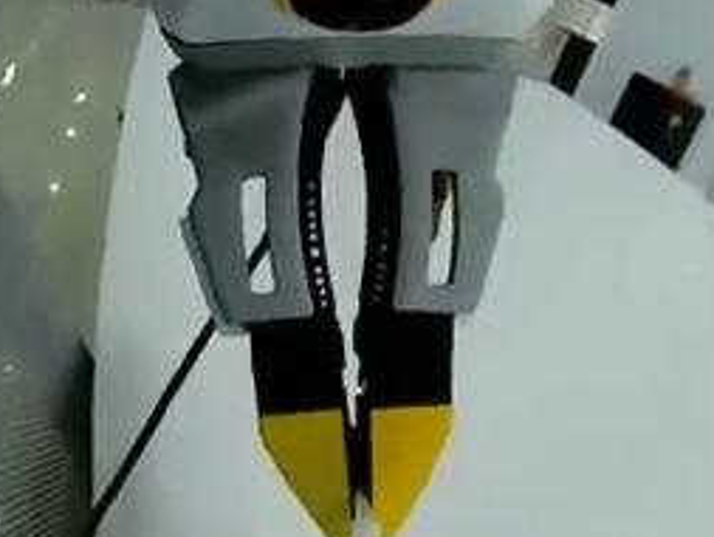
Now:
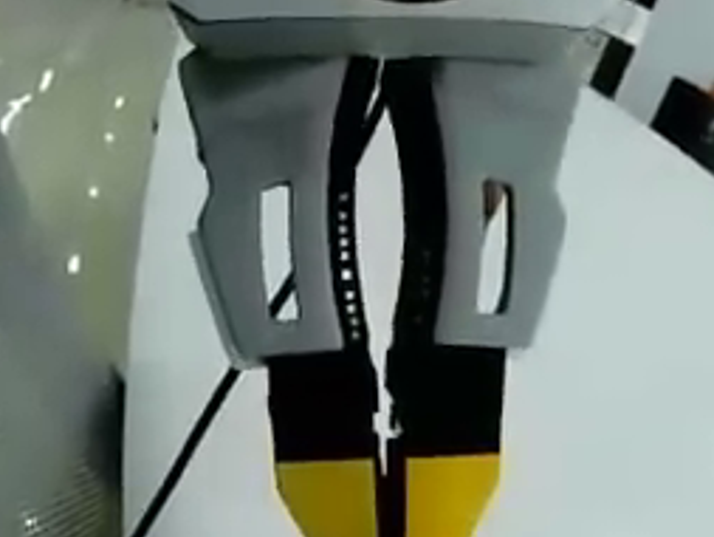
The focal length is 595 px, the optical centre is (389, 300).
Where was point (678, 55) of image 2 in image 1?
[639, 51]
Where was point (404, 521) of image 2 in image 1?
[371, 467]
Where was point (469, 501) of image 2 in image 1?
[426, 448]
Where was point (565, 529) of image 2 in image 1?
[522, 500]
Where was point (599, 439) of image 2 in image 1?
[554, 415]
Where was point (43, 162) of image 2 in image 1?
[6, 155]
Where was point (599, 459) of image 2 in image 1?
[554, 434]
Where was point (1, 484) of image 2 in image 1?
out of view
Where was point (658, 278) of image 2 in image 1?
[614, 265]
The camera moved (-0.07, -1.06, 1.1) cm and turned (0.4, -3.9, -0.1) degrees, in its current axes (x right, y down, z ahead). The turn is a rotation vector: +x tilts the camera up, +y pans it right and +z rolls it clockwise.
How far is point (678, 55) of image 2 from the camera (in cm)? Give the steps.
Match in image 1: (639, 51)
Lens distortion: too large to triangulate
Estimated depth ≈ 273.3 cm
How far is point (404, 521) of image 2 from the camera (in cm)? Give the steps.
Match in image 1: (371, 467)
Lens distortion: too large to triangulate
Estimated depth ≈ 16.1 cm
